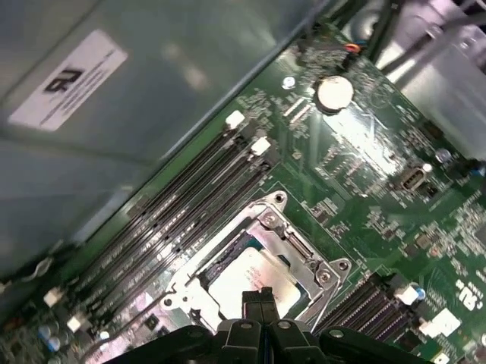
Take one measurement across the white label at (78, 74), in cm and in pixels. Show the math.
True size ≈ 3.0 cm
Endpoints: (29, 126), (112, 41)
Apparent size = sqrt((112 - 29)^2 + (126 - 41)^2) = 119 px
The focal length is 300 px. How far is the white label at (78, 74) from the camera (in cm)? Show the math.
Depth = focal length * true size / apparent size = 300 * 3.0 / 119 = 7.6 cm
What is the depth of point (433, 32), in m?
0.187
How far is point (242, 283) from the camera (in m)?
0.175
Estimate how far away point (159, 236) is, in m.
0.184
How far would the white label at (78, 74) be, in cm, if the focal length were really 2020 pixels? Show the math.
Depth = focal length * true size / apparent size = 2020 * 3.0 / 119 = 50.9 cm
